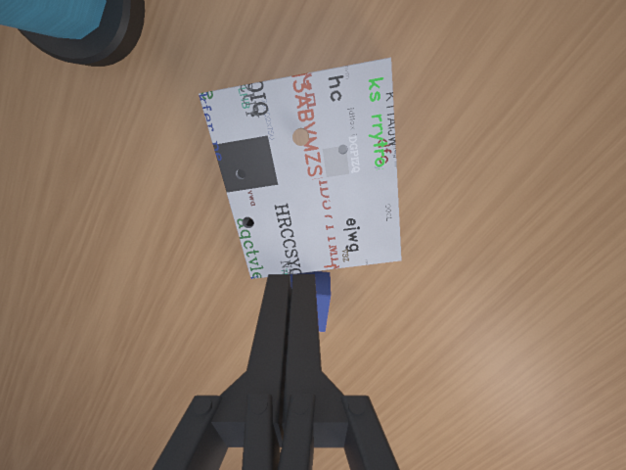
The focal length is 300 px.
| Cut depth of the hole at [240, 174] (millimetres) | 5 |
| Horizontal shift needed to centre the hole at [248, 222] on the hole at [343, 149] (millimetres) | 97 |
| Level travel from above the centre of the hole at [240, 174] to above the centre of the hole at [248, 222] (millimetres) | 40 |
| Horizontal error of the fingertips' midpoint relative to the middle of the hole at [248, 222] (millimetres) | 53 |
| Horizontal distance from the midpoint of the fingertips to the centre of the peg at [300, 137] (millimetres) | 51 |
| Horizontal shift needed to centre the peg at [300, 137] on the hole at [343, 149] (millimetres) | 32 |
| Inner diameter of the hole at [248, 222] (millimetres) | 10 |
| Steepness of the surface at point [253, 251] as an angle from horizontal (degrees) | 0 |
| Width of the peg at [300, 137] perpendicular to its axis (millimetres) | 12 |
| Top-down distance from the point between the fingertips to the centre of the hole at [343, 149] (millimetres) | 49 |
